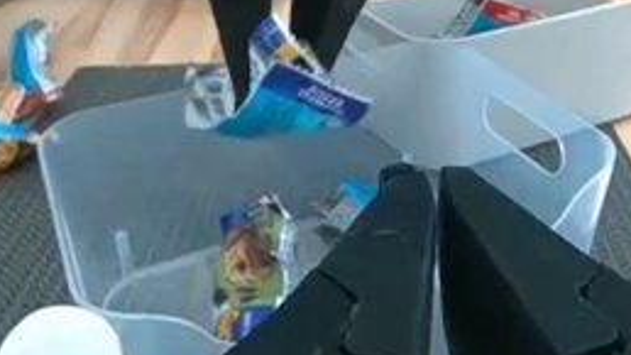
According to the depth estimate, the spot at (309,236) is 15.5 inches from the camera.
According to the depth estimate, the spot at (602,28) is 16.6 inches from the camera.
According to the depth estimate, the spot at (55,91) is 21.4 inches from the camera.
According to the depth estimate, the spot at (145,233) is 14.7 inches from the camera.
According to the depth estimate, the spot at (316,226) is 15.6 inches from the camera.
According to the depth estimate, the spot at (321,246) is 15.3 inches from the camera.
